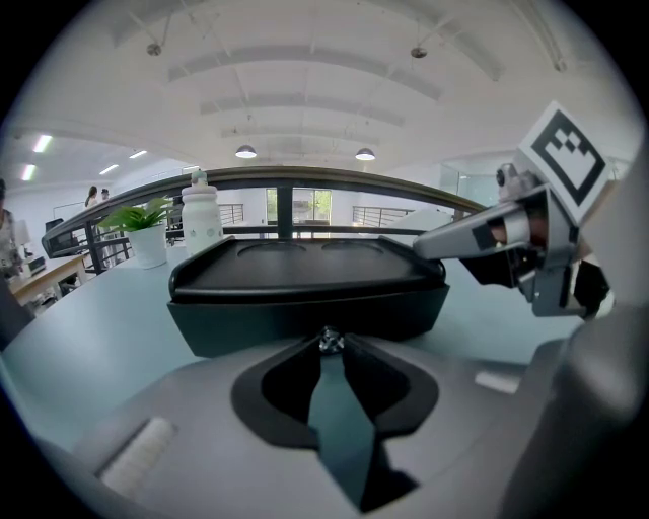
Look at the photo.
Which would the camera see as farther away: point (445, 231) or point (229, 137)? Point (229, 137) is more distant.
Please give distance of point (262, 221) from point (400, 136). Around 7.07 metres.
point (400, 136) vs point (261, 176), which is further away Farther: point (400, 136)
